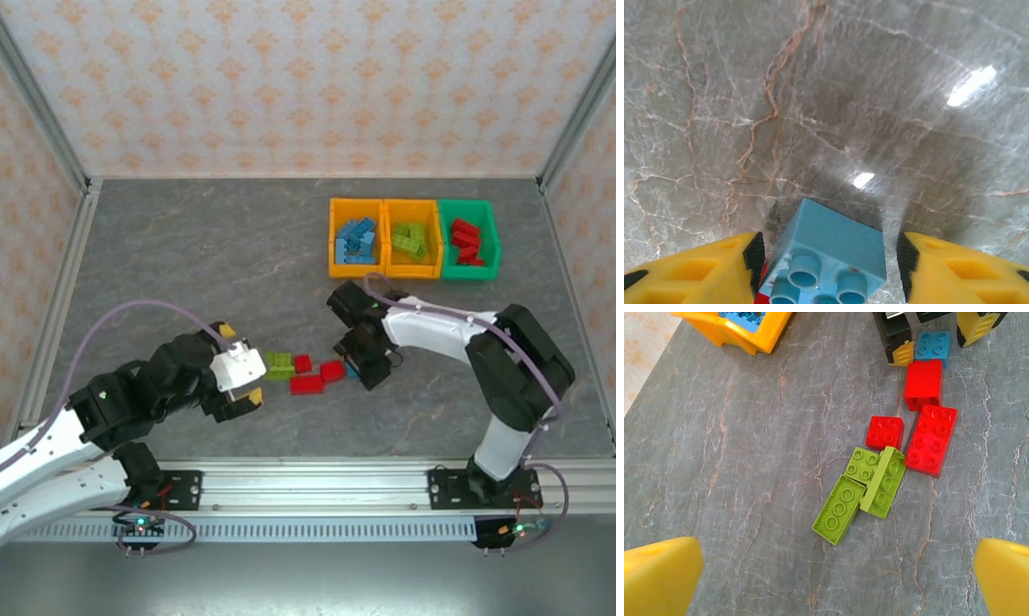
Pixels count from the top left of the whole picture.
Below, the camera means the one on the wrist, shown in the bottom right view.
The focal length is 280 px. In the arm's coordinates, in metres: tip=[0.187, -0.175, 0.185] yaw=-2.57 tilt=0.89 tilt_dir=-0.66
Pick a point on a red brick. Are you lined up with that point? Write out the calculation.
Red brick: pixel (923, 383)
Where the gripper would land if lowered straight down: (916, 553)
Error right in the image ≈ 0.028 m
Error up in the image ≈ 0.151 m
Image right, in the arm's axes = (cos(yaw), sin(yaw)) = (cos(-2.57), sin(-2.57)) = (-0.841, -0.541)
Image up, in the arm's axes = (-sin(yaw), cos(yaw)) = (0.541, -0.841)
Move = error right * image right + error up * image up = 0.028 * (-0.841, -0.541) + 0.151 * (0.541, -0.841) = (0.058, -0.142) m
Target = tip + move = (0.187, -0.175) + (0.058, -0.142) = (0.245, -0.317) m
Distance to move = sqrt(0.058^2 + (-0.142)^2) = 0.153 m
Lined up (within 0.02 m)? 0.153 >= 0.02, so no
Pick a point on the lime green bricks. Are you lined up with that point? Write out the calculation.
Lime green bricks: pixel (876, 484)
Where the gripper would land if lowered straight down: (916, 553)
Error right in the image ≈ -0.024 m
Error up in the image ≈ 0.058 m
Image right, in the arm's axes = (cos(yaw), sin(yaw)) = (cos(-2.57), sin(-2.57)) = (-0.841, -0.541)
Image up, in the arm's axes = (-sin(yaw), cos(yaw)) = (0.541, -0.841)
Move = error right * image right + error up * image up = -0.024 * (-0.841, -0.541) + 0.058 * (0.541, -0.841) = (0.052, -0.036) m
Target = tip + move = (0.187, -0.175) + (0.052, -0.036) = (0.239, -0.211) m
Distance to move = sqrt(0.052^2 + (-0.036)^2) = 0.063 m
Lined up (within 0.02 m)? 0.063 >= 0.02, so no
